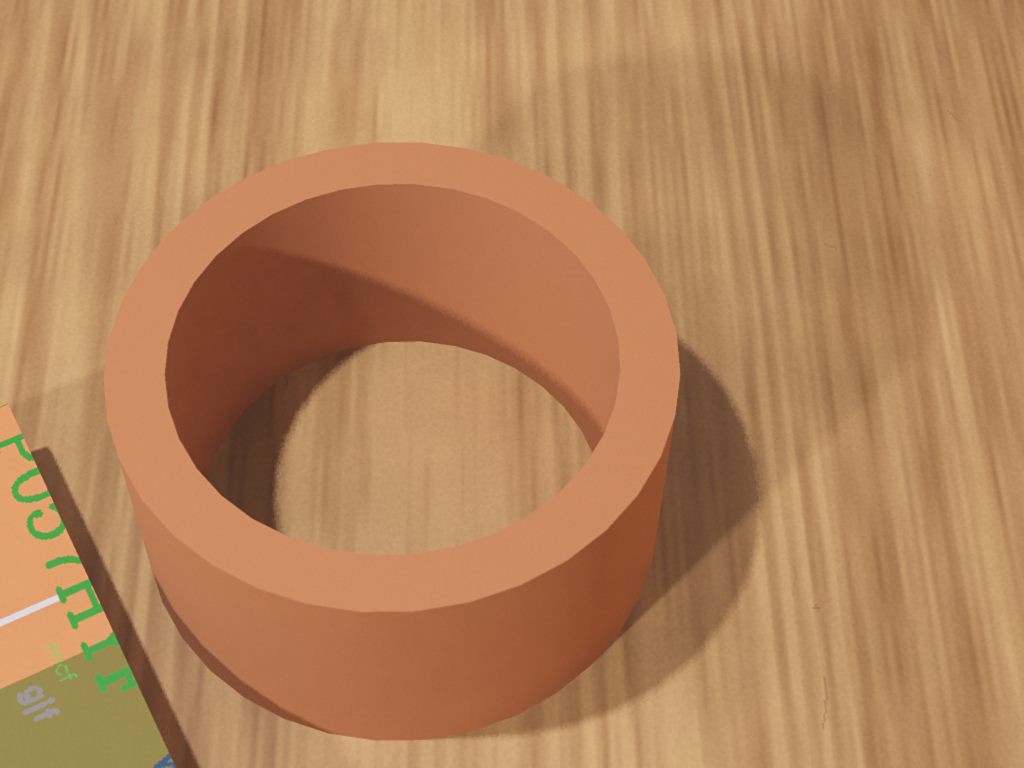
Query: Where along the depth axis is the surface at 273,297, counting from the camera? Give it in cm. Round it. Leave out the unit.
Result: 34
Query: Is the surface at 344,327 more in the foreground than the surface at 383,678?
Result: no
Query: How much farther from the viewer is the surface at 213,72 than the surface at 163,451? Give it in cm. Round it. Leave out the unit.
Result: 11
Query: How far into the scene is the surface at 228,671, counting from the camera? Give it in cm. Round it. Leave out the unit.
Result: 32
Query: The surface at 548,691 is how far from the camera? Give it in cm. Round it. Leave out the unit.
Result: 32
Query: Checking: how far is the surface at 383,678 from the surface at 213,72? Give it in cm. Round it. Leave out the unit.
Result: 17
